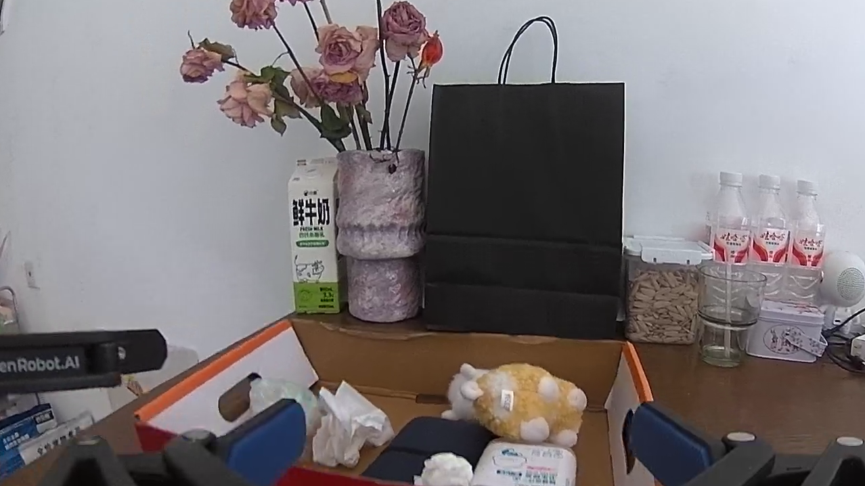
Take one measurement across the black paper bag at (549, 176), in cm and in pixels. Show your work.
Actual size ≈ 24.6 cm
Edge pixels: (428, 171), (622, 180)
Apparent size = √((622 - 428)² + (180 - 171)²) = 194 px
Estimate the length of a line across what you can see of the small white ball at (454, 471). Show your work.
Actual size ≈ 2.9 cm
Edge pixels: (422, 469), (473, 473)
Apparent size = √((473 - 422)² + (473 - 469)²) = 51 px
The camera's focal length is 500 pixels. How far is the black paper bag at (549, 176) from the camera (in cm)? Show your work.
Depth = focal length · actual size / apparent size = 500 · 24.6 / 194 = 63.4 cm
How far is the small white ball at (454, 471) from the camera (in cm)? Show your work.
Depth = focal length · actual size / apparent size = 500 · 2.9 / 51 = 28.4 cm
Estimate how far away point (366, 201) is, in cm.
65.8
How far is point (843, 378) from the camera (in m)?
0.483
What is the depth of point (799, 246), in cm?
59.5
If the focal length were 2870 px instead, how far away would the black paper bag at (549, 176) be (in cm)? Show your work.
Depth = focal length · actual size / apparent size = 2870 · 24.6 / 194 = 363.9 cm
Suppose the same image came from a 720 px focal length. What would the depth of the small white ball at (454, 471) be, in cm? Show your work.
Depth = focal length · actual size / apparent size = 720 · 2.9 / 51 = 40.9 cm
